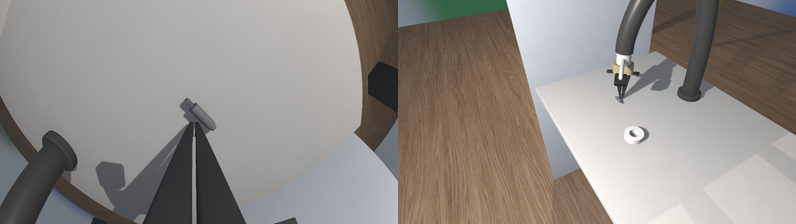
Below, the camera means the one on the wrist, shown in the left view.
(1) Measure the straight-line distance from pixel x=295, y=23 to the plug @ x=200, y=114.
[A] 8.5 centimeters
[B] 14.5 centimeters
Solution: [B]
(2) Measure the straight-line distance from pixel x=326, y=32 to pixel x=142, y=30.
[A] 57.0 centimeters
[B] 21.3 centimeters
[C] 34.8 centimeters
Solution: [B]
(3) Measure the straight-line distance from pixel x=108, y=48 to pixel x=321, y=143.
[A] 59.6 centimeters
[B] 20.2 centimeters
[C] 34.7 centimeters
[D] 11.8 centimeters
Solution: [C]
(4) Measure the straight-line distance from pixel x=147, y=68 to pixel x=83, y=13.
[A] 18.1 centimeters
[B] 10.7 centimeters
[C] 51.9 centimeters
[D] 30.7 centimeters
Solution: [B]
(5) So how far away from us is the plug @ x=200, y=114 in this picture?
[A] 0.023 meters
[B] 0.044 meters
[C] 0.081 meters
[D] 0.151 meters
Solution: [D]
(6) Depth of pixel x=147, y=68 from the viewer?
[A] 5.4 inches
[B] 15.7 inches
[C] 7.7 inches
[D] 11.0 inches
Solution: [A]
